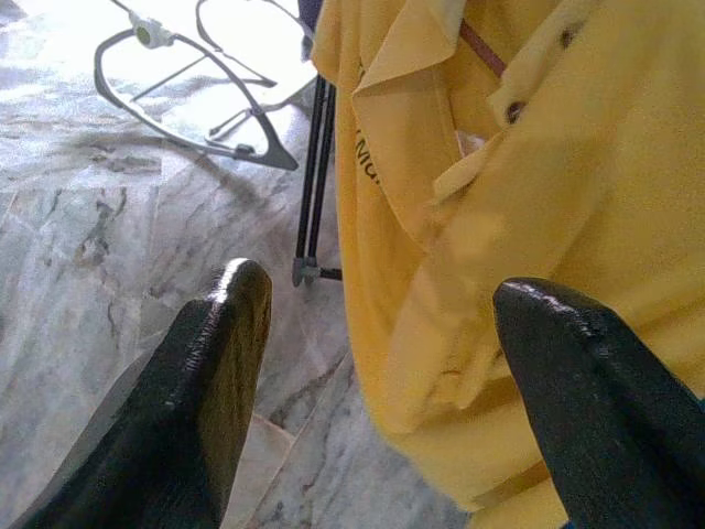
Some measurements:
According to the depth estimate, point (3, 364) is 0.729 m from the camera.
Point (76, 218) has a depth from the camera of 0.928 m.
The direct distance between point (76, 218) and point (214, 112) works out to 0.469 m.
